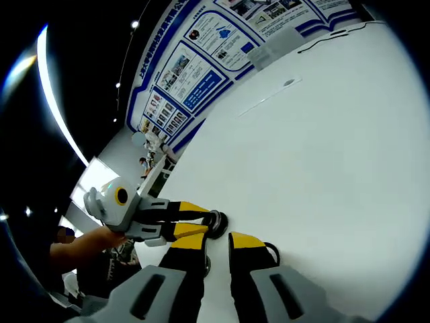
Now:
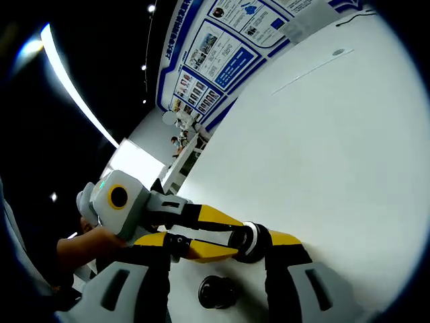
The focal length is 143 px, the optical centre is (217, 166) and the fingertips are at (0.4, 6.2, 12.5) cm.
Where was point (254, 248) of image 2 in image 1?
[218, 226]
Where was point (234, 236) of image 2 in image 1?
[204, 220]
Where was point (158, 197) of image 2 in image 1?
[148, 199]
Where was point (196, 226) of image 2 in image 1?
[178, 217]
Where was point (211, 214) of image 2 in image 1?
[187, 206]
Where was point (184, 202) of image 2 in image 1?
[168, 201]
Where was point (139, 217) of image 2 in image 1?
[134, 213]
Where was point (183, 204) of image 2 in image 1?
[167, 202]
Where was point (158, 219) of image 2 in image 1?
[148, 215]
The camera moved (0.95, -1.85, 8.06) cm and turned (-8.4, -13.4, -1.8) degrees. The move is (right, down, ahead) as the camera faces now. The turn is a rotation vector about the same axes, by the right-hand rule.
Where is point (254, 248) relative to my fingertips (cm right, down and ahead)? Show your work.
In image 1: (218, 226)
Lens distortion: too large to triangulate
Depth: about 10.8 cm
Right of the camera: about 3.2 cm
Down from the camera: about 7.1 cm
Offset = (right, down, depth) - fingertips = (3.2, 7.1, 10.8) - (0.4, 6.2, 12.5) = (2.8, 0.9, -1.7) cm
Between the fingers? maybe
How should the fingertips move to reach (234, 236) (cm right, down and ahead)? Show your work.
In image 1: (204, 220)
Lens distortion: small
Without the rotation = (204, 220) rotated by (8.4, 13.4, 1.8) degrees = (236, 197)
Shift in y = 197 - 236 = -39 px
Pixels from centre = 197 - 166 = 31 px
Depth = (focal length * move down - pixels from centre * move ahead) / shift = (143 * (-1.85) - 31 * 8.06) / (-39) = (-264.55 - 249.86) / (-39) = -514.41 / (-39) = 13.2 cm
Right of the camera: about 1.7 cm
Down from the camera: about 7.1 cm
Offset = (right, down, depth) - fingertips = (1.7, 7.1, 13.2) - (0.4, 6.2, 12.5) = (1.3, 0.9, 0.7) cm
Between the fingers? maybe
